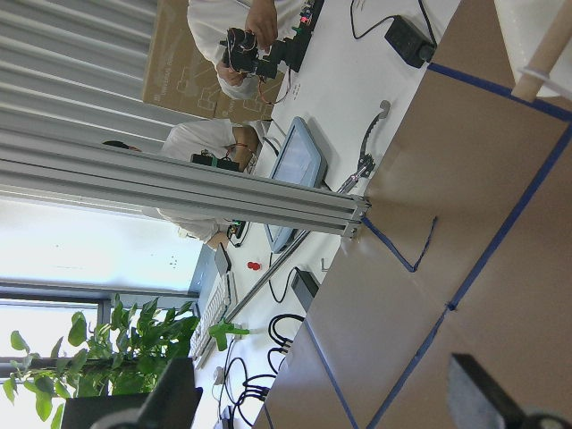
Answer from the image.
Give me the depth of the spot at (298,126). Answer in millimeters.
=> It's 1017 millimeters away.
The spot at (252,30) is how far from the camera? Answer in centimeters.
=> It's about 120.1 centimeters away.
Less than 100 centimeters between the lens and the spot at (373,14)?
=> Yes
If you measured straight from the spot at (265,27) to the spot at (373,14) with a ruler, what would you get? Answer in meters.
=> approx 0.435 meters
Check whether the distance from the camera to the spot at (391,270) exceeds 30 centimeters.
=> Yes
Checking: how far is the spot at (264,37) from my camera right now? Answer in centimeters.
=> The spot at (264,37) sits about 120.4 centimeters away.
